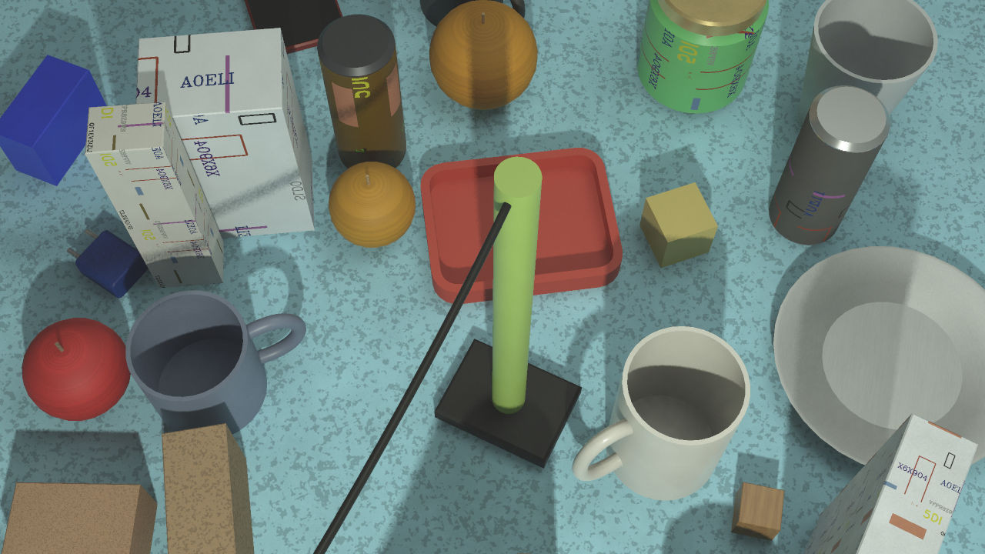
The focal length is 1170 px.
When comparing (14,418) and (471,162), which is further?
(471,162)

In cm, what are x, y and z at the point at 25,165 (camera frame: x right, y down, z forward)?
(-35.3, -8.4, 88.8)

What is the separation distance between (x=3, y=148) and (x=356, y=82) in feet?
0.94

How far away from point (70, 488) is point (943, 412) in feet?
1.92

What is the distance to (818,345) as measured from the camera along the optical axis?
0.83m

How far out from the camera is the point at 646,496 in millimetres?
788

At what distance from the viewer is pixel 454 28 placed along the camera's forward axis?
2.881ft

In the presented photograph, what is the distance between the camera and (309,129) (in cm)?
92.4

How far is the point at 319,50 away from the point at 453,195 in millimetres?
160

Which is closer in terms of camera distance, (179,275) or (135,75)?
(179,275)

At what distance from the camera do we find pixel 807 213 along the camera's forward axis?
0.84 m

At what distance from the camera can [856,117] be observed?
30.27 inches

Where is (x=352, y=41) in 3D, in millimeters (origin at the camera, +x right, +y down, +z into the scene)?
(-95, -160, 796)

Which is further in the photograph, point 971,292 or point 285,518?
point 971,292

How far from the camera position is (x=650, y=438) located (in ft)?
2.29

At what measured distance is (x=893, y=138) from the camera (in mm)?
922

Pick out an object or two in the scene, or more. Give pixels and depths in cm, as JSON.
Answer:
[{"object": "mug", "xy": [676, 403], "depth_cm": 81.6}, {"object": "box", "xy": [235, 125], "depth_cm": 75.4}]

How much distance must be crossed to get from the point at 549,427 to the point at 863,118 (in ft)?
0.95
